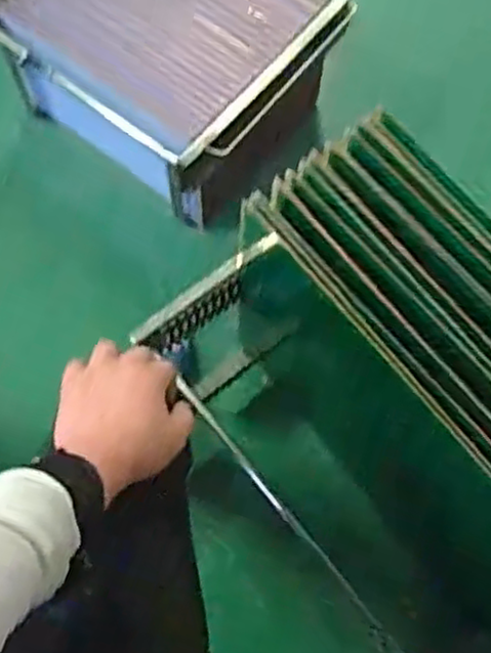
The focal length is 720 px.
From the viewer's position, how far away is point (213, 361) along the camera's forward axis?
1144 millimetres

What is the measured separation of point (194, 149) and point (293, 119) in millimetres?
323

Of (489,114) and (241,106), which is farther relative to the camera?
(489,114)

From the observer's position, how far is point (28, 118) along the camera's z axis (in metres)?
1.35

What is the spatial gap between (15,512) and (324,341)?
77.0cm

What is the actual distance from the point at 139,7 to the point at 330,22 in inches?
11.76

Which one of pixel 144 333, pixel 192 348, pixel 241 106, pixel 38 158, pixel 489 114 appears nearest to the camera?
pixel 144 333

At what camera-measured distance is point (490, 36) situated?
6.832 feet

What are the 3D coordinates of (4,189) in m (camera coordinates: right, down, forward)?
(-0.436, -0.245, 1.350)

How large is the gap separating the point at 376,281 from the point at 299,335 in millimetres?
337

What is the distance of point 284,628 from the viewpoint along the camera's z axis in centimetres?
84.7

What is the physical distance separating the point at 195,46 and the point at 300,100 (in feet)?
0.67

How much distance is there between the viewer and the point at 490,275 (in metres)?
0.77

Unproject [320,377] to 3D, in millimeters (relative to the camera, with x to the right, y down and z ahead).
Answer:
(117, 80, 1120)

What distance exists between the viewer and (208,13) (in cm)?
115.6

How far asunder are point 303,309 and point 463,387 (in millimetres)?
402

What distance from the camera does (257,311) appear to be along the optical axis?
113.8cm

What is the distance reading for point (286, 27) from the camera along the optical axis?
3.746ft

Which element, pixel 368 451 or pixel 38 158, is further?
pixel 38 158

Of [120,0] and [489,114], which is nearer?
[120,0]

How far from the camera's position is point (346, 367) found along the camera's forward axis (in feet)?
3.63

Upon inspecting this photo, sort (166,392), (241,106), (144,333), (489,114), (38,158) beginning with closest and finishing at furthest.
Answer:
(166,392) → (144,333) → (241,106) → (38,158) → (489,114)

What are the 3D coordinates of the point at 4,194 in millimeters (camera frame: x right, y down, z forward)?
(-435, -236, 1349)
